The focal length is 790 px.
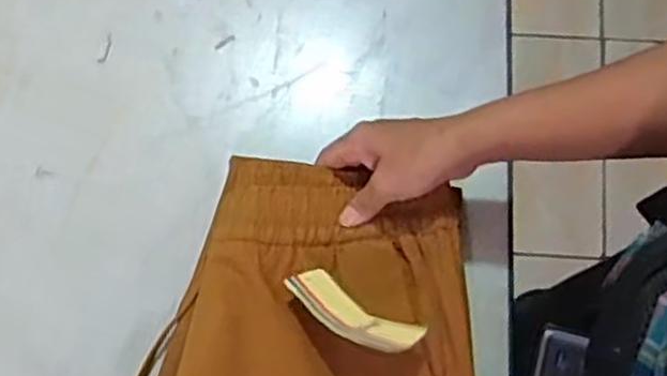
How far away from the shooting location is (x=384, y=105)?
24.91 inches

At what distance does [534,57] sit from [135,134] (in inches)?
37.21

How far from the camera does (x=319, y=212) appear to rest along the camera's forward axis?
0.561m

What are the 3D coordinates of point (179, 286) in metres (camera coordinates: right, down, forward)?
(-0.116, 0.074, 0.596)

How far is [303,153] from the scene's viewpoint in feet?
2.019

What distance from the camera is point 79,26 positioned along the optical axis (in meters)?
0.646

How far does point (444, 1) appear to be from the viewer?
65.4 cm

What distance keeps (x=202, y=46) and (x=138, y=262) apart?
0.592 ft

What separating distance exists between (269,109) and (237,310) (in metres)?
0.174

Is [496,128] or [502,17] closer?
[496,128]

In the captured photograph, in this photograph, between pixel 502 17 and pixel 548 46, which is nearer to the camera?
pixel 502 17

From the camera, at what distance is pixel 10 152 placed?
0.613 meters

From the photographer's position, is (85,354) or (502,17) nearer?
(85,354)

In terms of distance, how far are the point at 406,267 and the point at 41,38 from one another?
347 mm

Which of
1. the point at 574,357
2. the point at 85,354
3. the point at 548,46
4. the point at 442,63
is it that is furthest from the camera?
the point at 548,46

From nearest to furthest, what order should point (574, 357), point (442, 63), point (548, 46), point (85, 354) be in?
1. point (574, 357)
2. point (85, 354)
3. point (442, 63)
4. point (548, 46)

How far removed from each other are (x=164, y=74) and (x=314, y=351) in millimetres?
254

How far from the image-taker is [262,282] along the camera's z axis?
538 millimetres

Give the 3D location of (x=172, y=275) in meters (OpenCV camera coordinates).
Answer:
(-0.121, 0.066, 0.599)

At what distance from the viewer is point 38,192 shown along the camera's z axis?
24.00 inches

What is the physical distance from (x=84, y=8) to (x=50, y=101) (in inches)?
3.39

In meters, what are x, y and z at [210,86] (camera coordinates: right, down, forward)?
(-0.098, -0.081, 0.630)

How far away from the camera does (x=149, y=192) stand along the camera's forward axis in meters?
0.616
